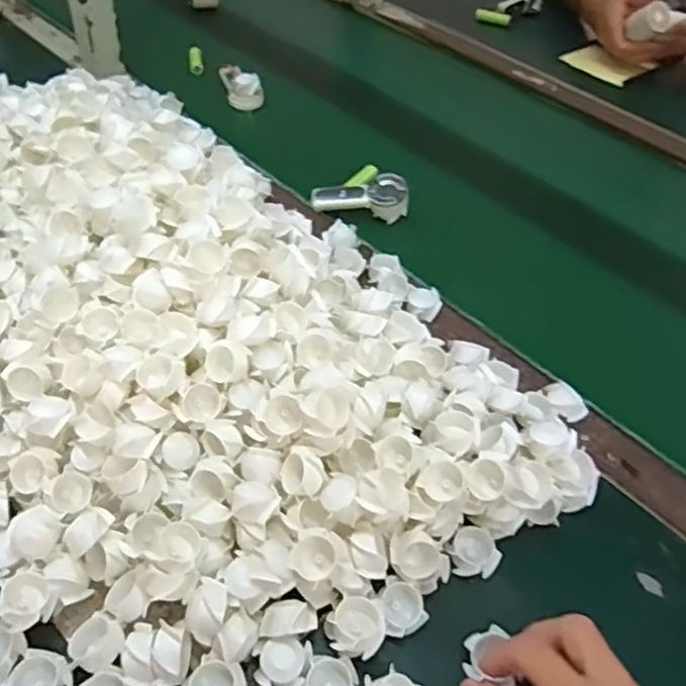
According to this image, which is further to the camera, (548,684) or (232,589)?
(232,589)

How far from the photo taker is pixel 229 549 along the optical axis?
1.269 feet

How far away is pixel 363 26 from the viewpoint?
1.073m

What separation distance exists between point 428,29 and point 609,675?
3.006 feet

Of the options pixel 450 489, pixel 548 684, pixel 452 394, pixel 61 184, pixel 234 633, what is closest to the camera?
pixel 548 684

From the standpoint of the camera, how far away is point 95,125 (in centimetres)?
57.0

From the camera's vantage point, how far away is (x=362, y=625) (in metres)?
0.360

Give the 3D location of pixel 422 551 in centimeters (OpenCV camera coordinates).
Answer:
(4.8, 12.6, 39.5)

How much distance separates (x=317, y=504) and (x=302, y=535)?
0.024 meters

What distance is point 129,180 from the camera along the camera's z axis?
1.618ft

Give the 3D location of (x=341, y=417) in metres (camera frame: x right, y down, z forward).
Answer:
(-0.001, 0.045, 0.392)

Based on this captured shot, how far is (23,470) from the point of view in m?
0.414

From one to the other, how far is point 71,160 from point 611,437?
472mm

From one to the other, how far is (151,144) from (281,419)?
0.280 metres

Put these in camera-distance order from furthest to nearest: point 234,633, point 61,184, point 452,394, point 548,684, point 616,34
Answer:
point 616,34
point 61,184
point 452,394
point 234,633
point 548,684

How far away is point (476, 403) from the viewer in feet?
1.457

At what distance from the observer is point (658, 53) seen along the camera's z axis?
885 millimetres

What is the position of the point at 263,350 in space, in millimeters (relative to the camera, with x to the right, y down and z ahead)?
(-53, 5, 432)

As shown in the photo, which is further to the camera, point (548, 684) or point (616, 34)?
point (616, 34)

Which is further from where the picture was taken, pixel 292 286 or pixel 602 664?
pixel 292 286

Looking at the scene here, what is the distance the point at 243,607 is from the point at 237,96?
60.5cm

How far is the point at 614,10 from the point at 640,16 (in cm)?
7.3

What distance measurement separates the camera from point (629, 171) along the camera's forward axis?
2.852 feet
